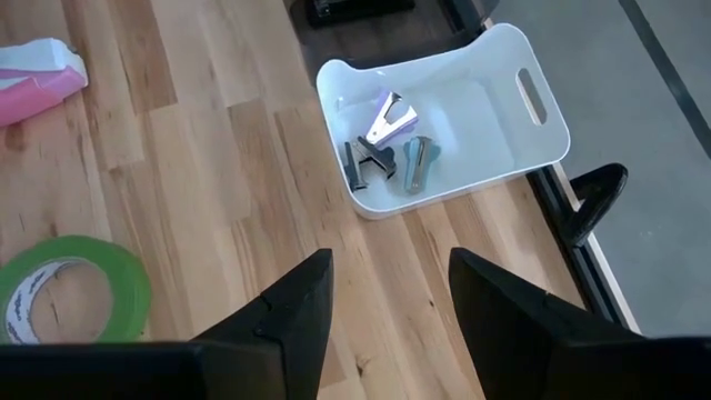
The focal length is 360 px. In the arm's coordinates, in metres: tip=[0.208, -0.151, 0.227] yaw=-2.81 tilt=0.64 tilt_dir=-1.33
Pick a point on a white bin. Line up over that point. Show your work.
White bin: at (533, 146)
Going straight down, the gripper lands at: (354, 290)
Error right in the image ~ 0.169 m
Error up in the image ~ 0.134 m
Image right, in the arm's axes = (cos(yaw), sin(yaw)) = (cos(-2.81), sin(-2.81)) = (-0.946, -0.326)
Image up, in the arm's axes = (-sin(yaw), cos(yaw)) = (0.326, -0.946)
Move = error right * image right + error up * image up = 0.169 * (-0.946, -0.326) + 0.134 * (0.326, -0.946) = (-0.116, -0.182) m
New position = tip + move = (0.208, -0.151) + (-0.116, -0.182) = (0.092, -0.333) m
Length of the move = sqrt((-0.116)**2 + (-0.182)**2) = 0.216 m
Already lined up (within 0.02 m)? 0.216 >= 0.02, so no
